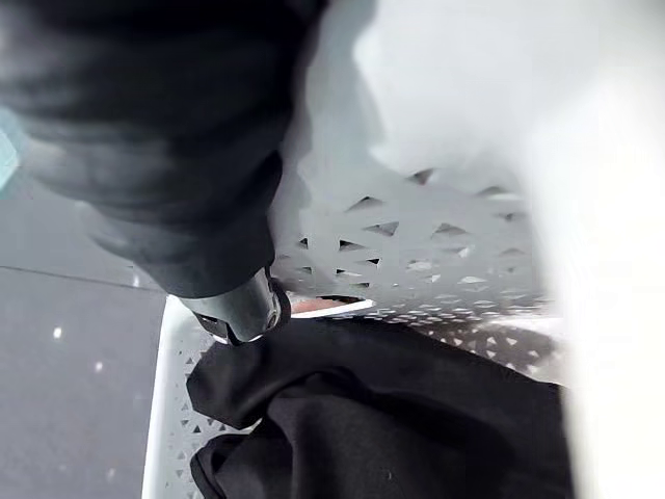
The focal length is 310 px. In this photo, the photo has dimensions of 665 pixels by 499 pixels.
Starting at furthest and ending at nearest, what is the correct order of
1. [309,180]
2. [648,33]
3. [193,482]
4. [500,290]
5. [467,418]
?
[193,482]
[467,418]
[500,290]
[309,180]
[648,33]

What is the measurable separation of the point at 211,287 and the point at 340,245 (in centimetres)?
3.5

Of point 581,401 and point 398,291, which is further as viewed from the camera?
point 398,291

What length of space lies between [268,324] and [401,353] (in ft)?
0.30

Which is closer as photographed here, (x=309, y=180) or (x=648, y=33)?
(x=648, y=33)

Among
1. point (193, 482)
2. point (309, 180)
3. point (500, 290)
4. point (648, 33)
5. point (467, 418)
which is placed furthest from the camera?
point (193, 482)

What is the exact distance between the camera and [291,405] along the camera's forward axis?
0.17 metres

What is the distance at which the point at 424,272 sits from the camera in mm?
104

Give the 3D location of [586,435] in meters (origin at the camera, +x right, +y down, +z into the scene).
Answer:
(0.057, 0.038, 0.067)

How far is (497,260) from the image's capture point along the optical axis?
3.60 inches

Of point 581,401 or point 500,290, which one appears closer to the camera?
point 581,401

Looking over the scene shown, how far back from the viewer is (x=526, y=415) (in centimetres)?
14.4

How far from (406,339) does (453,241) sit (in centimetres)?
10.8

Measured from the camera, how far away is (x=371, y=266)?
0.326 feet

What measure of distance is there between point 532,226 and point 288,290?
0.09 metres

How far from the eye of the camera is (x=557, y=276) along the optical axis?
0.06 m

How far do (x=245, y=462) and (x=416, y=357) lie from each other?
0.363 feet

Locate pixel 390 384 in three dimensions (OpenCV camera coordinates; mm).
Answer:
(37, 68, 173)

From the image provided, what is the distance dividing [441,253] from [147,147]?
0.243 feet

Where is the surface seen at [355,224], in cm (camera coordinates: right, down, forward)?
(0.8, -0.9, 7.5)

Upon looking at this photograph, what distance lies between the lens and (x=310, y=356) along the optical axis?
7.20 inches

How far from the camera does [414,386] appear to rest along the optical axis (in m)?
0.17

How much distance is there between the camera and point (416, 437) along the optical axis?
141 mm
